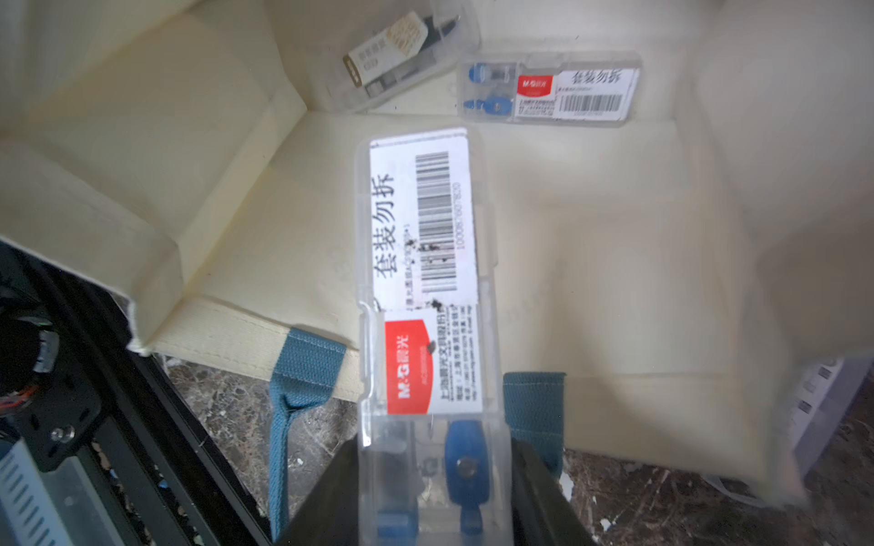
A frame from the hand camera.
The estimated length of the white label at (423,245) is 4.8 cm.
